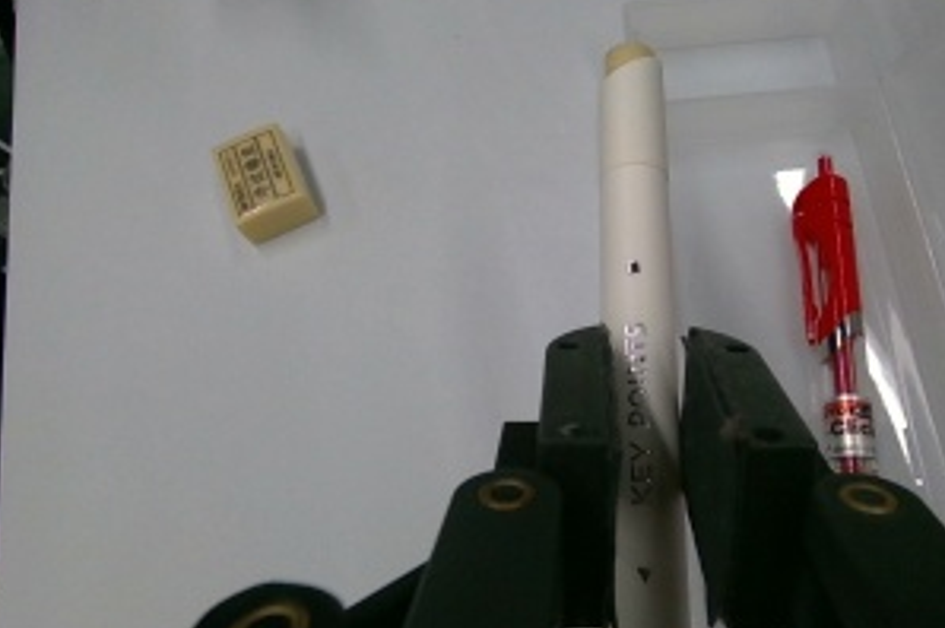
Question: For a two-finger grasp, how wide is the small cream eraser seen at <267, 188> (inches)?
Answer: Somewhere near 0.9 inches.

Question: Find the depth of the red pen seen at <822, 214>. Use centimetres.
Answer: The depth is 19.2 centimetres.

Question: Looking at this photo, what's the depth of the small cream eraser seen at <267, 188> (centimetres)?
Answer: The depth is 20.8 centimetres.

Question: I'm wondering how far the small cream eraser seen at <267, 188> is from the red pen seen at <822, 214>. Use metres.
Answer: They're about 0.163 metres apart.

